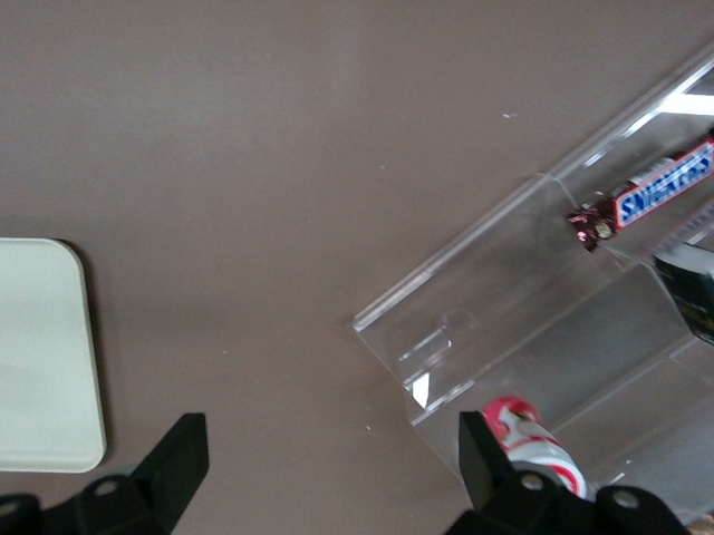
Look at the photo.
Give me the direct distance from the spot at (x=598, y=105) to the tray @ (x=46, y=358). I need it in centimetres. Format: JSON Answer: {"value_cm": 61.0}
